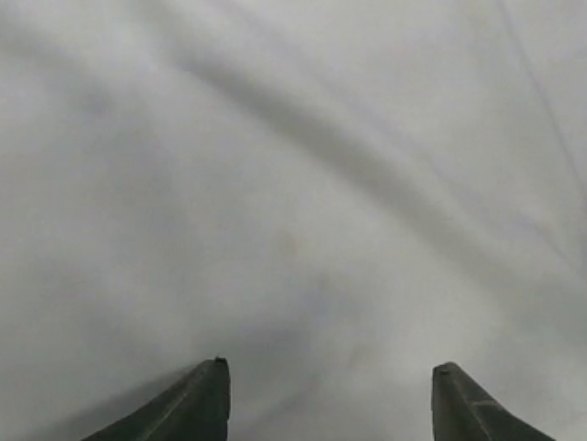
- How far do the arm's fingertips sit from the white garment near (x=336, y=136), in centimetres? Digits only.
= 6.0
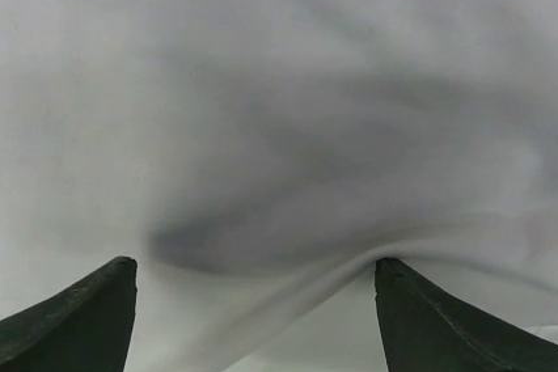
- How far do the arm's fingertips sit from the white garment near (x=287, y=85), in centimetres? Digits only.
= 5.3
